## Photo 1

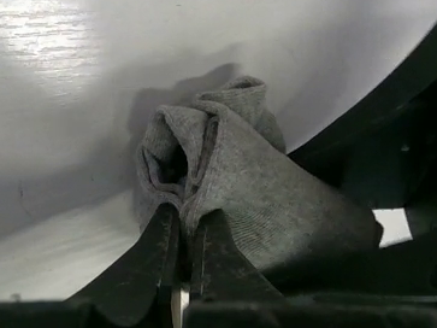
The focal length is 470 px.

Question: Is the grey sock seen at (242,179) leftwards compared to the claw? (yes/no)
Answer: no

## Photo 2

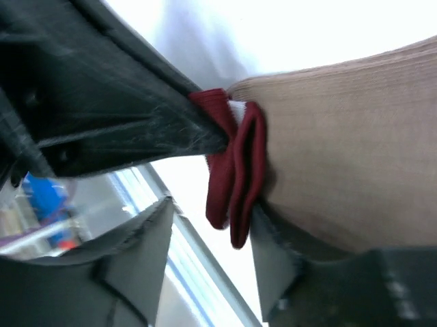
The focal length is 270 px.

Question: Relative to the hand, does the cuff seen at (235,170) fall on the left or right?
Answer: right

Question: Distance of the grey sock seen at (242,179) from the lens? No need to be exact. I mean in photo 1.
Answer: 14 centimetres

